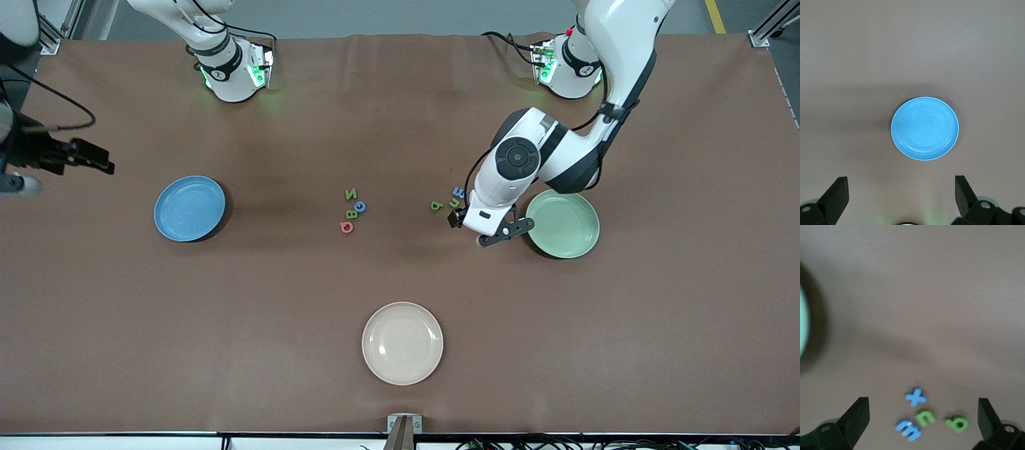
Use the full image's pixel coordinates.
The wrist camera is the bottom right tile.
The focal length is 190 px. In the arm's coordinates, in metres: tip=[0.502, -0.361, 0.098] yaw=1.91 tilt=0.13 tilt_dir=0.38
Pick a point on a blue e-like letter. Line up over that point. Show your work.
Blue e-like letter: pixel (908, 429)
Spot straight below the gripper: (927, 365)
Error right in the image ≈ -0.032 m
Error up in the image ≈ -0.104 m
Image right, in the arm's axes = (cos(yaw), sin(yaw)) = (cos(1.91), sin(1.91)) = (-0.333, 0.943)
Image up, in the arm's axes = (-sin(yaw), cos(yaw)) = (-0.943, -0.333)
Move = error right * image right + error up * image up = -0.032 * (-0.333, 0.943) + (-0.104) * (-0.943, -0.333) = (0.109, 0.004) m
Goal = tip + move = (0.502, -0.361) + (0.109, 0.004) = (0.611, -0.357) m
Length of the move = sqrt(0.109^2 + 0.004^2) = 0.109 m
Already lined up (within 0.02 m)? 0.109 >= 0.02, so no
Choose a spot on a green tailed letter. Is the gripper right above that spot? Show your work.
Green tailed letter: pixel (956, 423)
Spot straight below the gripper: (927, 365)
Error right in the image ≈ 0.043 m
Error up in the image ≈ -0.099 m
Image right, in the arm's axes = (cos(yaw), sin(yaw)) = (cos(1.91), sin(1.91)) = (-0.333, 0.943)
Image up, in the arm's axes = (-sin(yaw), cos(yaw)) = (-0.943, -0.333)
Move = error right * image right + error up * image up = 0.043 * (-0.333, 0.943) + (-0.099) * (-0.943, -0.333) = (0.079, 0.074) m
Goal = tip + move = (0.502, -0.361) + (0.079, 0.074) = (0.581, -0.287) m
Length of the move = sqrt(0.079^2 + 0.074^2) = 0.108 m
Lined up (within 0.02 m)? 0.108 >= 0.02, so no
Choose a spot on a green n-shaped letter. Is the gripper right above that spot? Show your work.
Green n-shaped letter: pixel (925, 416)
Spot straight below the gripper: (927, 365)
Error right in the image ≈ -0.005 m
Error up in the image ≈ -0.086 m
Image right, in the arm's axes = (cos(yaw), sin(yaw)) = (cos(1.91), sin(1.91)) = (-0.333, 0.943)
Image up, in the arm's axes = (-sin(yaw), cos(yaw)) = (-0.943, -0.333)
Move = error right * image right + error up * image up = -0.005 * (-0.333, 0.943) + (-0.086) * (-0.943, -0.333) = (0.083, 0.024) m
Goal = tip + move = (0.502, -0.361) + (0.083, 0.024) = (0.585, -0.337) m
Length of the move = sqrt(0.083^2 + 0.024^2) = 0.086 m
Lined up (within 0.02 m)? 0.086 >= 0.02, so no
